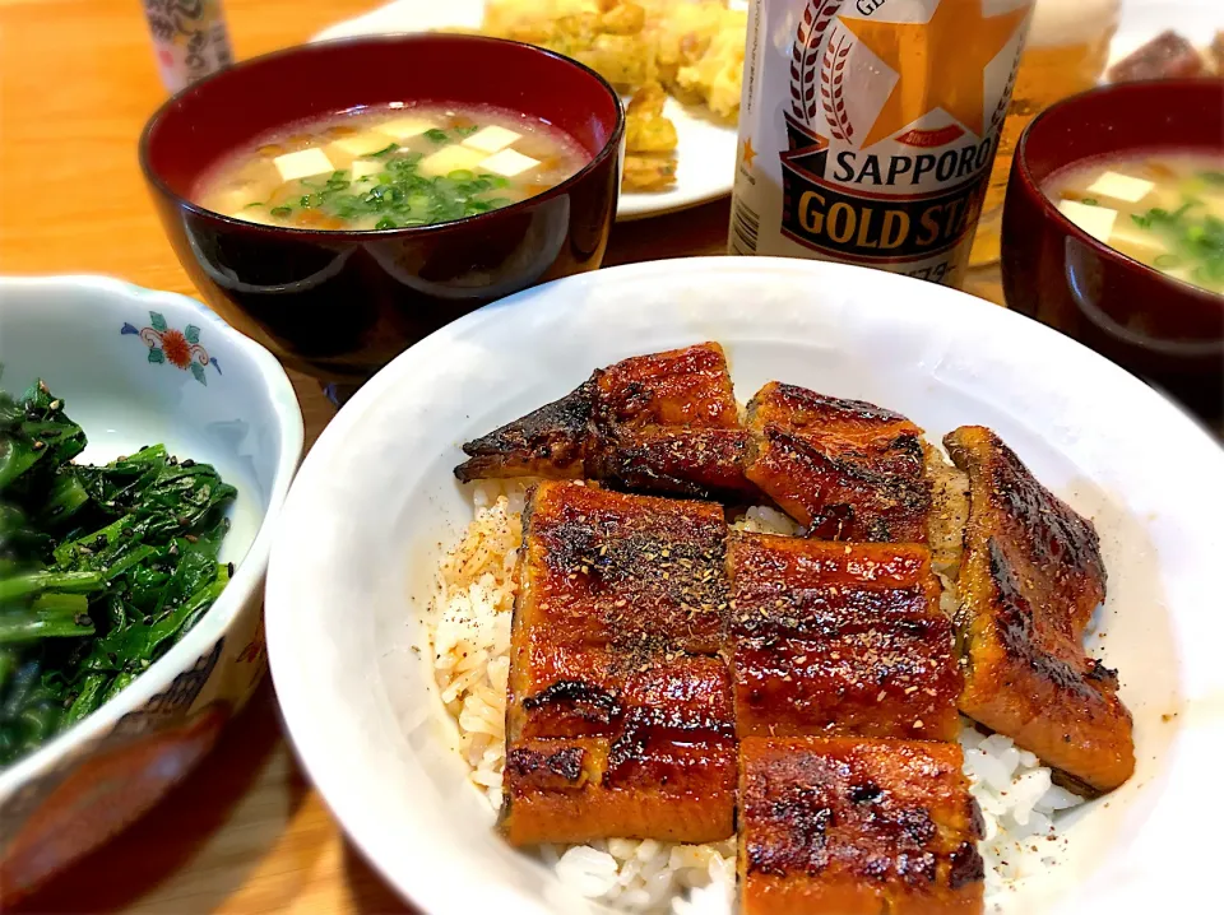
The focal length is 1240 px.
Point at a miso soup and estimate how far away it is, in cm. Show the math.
Position in the image: (392, 167)
Edge pixels: (193, 194), (583, 152)
Size in pixels = √((583 - 193)² + (194 - 152)²) = 392 px
True size ≈ 10.7 cm
Depth = focal length × true size / size in pixels = 1240 × 10.7 / 392 = 33.8 cm
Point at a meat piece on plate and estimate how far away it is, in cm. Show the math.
Position in the image: (1034, 619)
Edge pixels: (978, 426), (1083, 788)
Size in pixels = √((1083 - 978)² + (788 - 426)²) = 377 px
True size ≈ 7.5 cm
Depth = focal length × true size / size in pixels = 1240 × 7.5 / 377 = 24.7 cm
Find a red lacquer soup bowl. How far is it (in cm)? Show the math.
Position in the image: (385, 268)
Edge pixels: (167, 233), (622, 153)
Size in pixels = √((622 - 167)² + (233 - 153)²) = 462 px
True size ≈ 11.2 cm
Depth = focal length × true size / size in pixels = 1240 × 11.2 / 462 = 30.1 cm
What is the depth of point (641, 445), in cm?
28.1
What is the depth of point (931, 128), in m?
0.302
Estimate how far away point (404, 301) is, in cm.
29.0
